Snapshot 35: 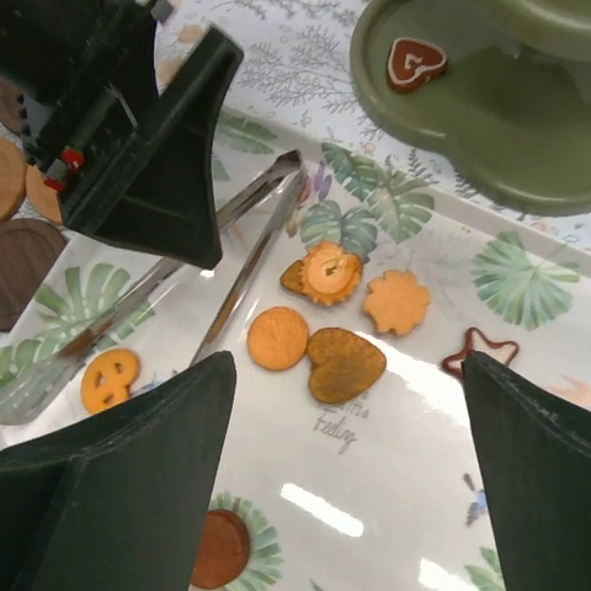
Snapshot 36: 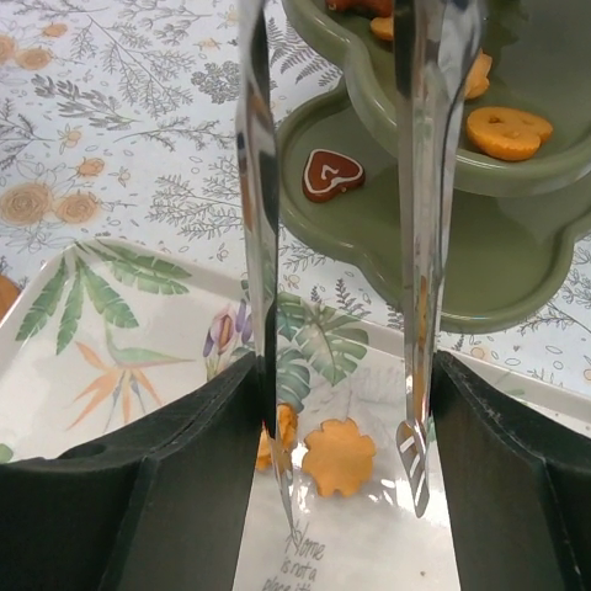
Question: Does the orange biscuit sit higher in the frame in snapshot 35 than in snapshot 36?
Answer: yes

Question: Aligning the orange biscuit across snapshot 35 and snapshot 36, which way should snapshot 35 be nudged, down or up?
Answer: down

